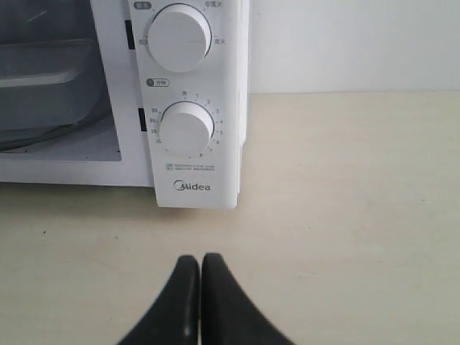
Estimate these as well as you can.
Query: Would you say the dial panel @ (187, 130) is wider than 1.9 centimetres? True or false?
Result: True
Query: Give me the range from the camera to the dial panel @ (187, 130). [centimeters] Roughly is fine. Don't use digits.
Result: Thirty-two centimetres
